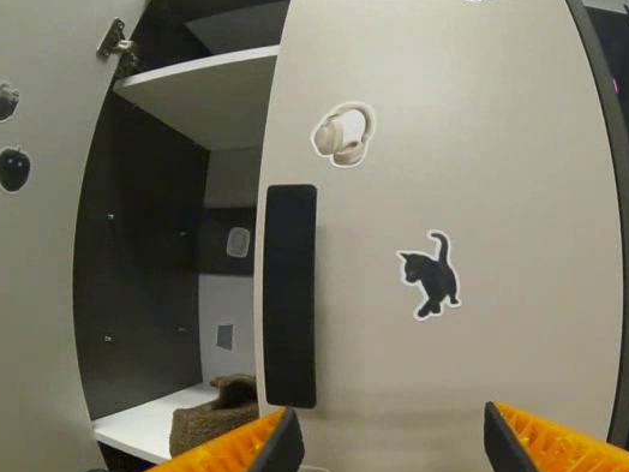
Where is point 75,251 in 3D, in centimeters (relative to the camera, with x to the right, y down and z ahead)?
(-26.7, 2.0, 36.4)

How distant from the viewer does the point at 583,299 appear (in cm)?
19.9

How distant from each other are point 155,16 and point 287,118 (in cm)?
36.3

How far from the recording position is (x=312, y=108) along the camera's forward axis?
10.58 inches

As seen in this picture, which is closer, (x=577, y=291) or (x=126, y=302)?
(x=577, y=291)

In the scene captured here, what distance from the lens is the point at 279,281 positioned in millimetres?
219

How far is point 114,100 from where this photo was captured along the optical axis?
0.406 meters

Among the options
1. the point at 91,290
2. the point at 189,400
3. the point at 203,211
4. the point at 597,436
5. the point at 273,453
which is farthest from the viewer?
the point at 203,211

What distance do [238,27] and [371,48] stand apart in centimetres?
34.8

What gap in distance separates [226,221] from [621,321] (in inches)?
23.08

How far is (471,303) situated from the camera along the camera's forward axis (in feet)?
0.720

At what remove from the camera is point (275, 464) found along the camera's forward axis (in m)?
0.114

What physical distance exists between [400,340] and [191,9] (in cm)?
54.3

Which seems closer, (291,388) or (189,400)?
(291,388)

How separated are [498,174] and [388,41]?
15.0 cm

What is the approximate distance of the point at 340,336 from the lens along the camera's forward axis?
237 mm

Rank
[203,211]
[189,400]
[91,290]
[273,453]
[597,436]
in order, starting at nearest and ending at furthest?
[273,453]
[597,436]
[91,290]
[189,400]
[203,211]

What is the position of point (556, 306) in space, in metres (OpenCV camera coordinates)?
(0.151, 0.053, 0.204)

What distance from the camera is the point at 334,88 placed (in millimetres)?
268

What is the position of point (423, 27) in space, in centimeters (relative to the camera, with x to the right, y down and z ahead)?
(8.0, -19.3, 25.8)

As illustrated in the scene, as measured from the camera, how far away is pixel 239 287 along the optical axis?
2.064 ft

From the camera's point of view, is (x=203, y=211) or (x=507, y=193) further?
(x=203, y=211)

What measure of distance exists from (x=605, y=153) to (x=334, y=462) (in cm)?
31.4
